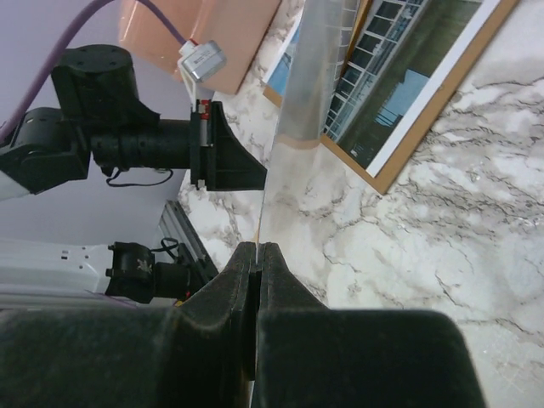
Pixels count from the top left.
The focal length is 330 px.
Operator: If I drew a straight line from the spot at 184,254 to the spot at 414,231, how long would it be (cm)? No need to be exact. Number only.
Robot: 49
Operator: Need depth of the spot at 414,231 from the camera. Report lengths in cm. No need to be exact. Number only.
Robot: 27
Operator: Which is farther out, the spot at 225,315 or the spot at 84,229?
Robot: spot at 84,229
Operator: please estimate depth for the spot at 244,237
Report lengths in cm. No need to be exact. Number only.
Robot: 50
